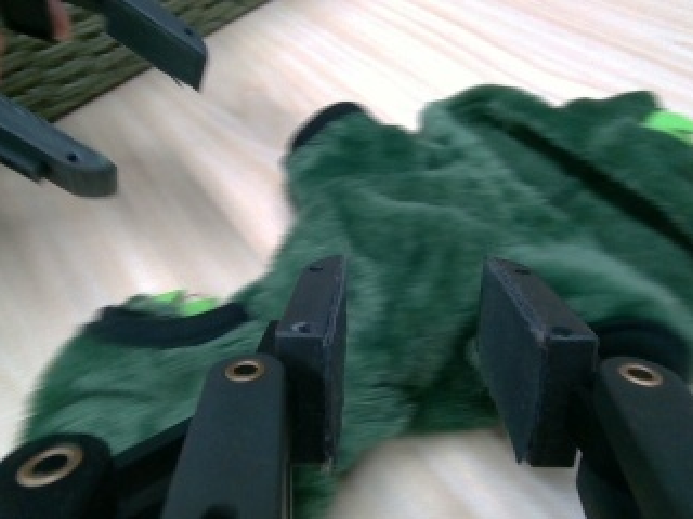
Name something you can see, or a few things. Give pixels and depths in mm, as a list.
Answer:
- fuzzy dark green garment (516, 204): 163 mm

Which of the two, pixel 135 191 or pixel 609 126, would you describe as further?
pixel 135 191

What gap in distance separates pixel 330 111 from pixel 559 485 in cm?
16.1

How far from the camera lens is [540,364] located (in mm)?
71

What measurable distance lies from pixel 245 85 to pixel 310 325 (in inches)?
9.97

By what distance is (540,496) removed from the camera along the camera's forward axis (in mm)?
143

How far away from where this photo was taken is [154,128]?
28.6 centimetres

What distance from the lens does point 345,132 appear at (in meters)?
0.192

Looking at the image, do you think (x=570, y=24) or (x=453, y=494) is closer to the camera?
(x=453, y=494)

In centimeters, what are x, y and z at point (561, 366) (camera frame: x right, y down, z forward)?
(3.3, 1.6, 7.0)

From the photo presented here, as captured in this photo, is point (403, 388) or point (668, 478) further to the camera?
point (403, 388)

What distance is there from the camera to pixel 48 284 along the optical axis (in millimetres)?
237

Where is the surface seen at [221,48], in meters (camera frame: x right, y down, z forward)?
(-0.083, -0.142, 0.319)

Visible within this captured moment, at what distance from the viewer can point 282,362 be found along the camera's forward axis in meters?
0.069

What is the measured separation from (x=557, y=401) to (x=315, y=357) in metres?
0.038

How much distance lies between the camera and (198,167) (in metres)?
0.258

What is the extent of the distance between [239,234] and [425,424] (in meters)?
0.124

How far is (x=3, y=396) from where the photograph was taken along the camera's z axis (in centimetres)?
20.8
